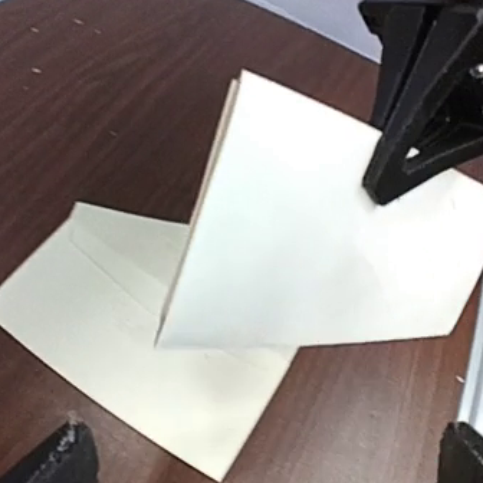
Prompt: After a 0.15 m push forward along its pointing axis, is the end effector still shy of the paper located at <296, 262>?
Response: No.

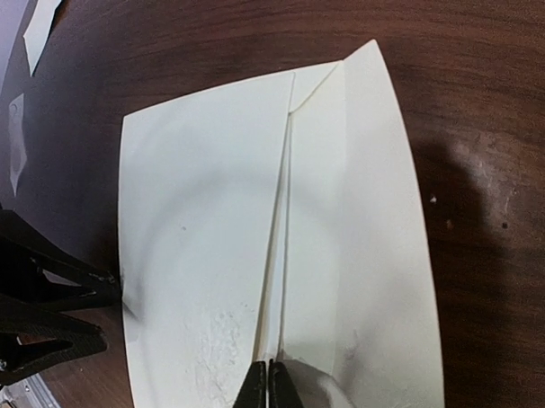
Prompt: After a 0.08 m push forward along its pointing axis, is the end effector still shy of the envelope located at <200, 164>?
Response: No.

